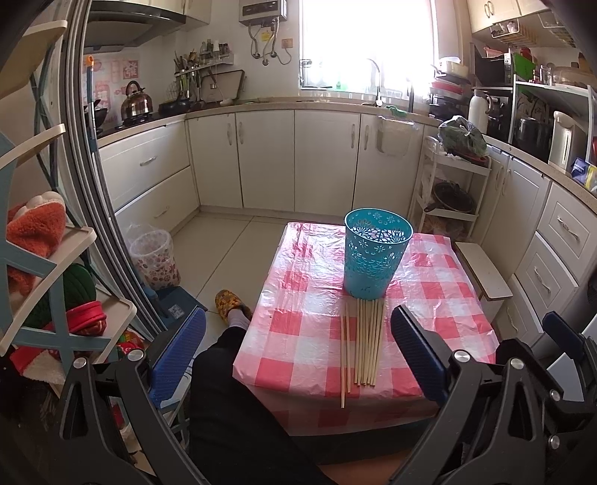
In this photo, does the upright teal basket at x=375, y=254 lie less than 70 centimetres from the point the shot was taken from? Yes.
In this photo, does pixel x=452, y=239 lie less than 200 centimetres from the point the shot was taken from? Yes.
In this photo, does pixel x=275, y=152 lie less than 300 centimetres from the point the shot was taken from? Yes.
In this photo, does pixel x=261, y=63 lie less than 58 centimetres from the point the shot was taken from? No.
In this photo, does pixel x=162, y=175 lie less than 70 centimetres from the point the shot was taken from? No.
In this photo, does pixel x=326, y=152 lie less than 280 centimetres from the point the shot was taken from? Yes.
